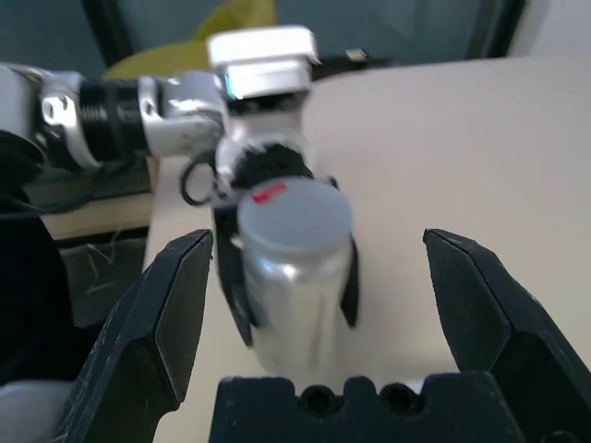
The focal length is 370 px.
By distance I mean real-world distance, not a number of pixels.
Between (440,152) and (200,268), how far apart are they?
45.2 centimetres

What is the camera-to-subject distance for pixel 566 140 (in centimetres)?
49.9

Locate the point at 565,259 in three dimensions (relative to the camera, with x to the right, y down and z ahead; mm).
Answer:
(264, 37, 345)

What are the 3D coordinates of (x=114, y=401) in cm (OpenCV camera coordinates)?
(-3.4, 3.5, 7.1)

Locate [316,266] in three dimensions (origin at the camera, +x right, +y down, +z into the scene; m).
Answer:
(0.010, 0.018, 0.147)

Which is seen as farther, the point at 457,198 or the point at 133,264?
the point at 133,264

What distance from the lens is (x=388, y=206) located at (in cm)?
41.5

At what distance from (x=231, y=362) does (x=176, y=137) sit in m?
0.18

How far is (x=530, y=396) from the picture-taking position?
7.4cm

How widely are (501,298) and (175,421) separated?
0.845 ft

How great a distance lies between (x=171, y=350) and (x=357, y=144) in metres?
0.47

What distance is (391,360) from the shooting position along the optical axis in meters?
0.28

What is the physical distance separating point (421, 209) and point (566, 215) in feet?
0.50

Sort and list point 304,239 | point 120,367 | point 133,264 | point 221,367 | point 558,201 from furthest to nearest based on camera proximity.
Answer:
1. point 133,264
2. point 558,201
3. point 221,367
4. point 304,239
5. point 120,367

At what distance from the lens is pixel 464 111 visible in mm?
578

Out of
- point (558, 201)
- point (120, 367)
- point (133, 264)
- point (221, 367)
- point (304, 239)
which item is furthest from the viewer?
point (133, 264)

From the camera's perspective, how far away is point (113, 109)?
9.66 inches

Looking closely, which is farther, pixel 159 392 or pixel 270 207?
pixel 270 207

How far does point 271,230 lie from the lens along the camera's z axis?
148mm

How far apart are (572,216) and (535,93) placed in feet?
1.09

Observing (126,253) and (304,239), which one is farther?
(126,253)

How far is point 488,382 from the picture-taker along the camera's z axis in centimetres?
6.1

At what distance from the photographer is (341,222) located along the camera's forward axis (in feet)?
0.50
